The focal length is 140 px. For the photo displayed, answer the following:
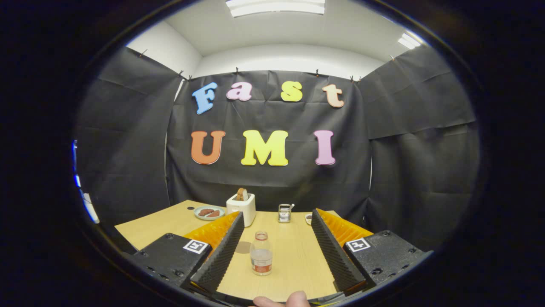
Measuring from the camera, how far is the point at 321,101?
106.4cm

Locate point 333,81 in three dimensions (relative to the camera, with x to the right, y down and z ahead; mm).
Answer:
(557, -870, 1092)

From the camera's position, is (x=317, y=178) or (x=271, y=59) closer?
(x=317, y=178)

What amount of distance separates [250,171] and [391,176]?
40.48 inches

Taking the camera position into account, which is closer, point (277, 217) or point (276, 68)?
point (277, 217)

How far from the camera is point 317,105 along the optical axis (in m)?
1.054

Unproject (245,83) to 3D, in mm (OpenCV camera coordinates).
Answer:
(-300, -818, 1126)

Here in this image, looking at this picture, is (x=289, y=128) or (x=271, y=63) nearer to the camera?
(x=289, y=128)

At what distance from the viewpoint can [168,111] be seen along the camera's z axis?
40.25 inches

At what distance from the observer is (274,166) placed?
99.1 centimetres

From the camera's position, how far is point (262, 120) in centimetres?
106.6

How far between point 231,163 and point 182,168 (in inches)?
18.96

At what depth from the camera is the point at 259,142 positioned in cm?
103.5

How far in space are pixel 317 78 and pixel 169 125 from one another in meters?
1.555

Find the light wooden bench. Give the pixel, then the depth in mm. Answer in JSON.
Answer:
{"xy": [294, 255], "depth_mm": 393}

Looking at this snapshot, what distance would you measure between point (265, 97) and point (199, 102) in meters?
0.659

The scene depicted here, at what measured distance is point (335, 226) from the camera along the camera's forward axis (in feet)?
0.336

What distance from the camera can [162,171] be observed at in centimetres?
96.8

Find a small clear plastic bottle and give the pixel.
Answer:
(260, 254)
